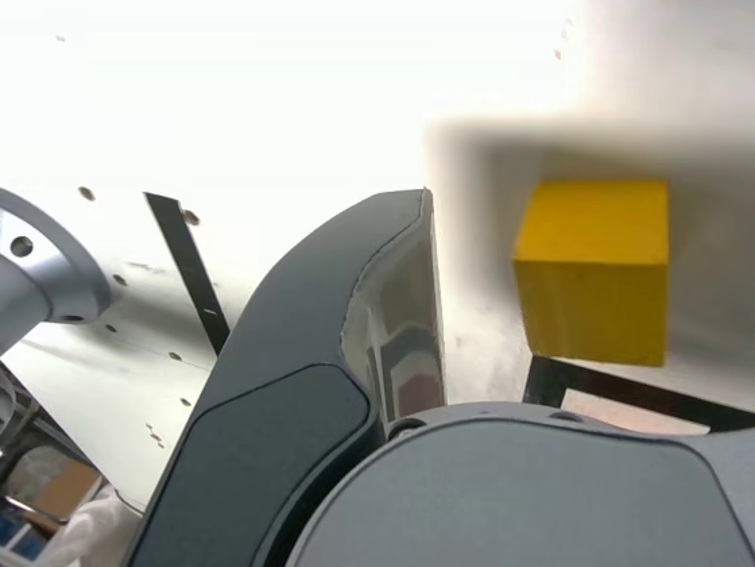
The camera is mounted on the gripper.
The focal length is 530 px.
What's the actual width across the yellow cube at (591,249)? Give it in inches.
1.5 in

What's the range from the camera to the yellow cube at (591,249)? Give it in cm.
14.2 cm

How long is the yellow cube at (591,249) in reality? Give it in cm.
5.5 cm

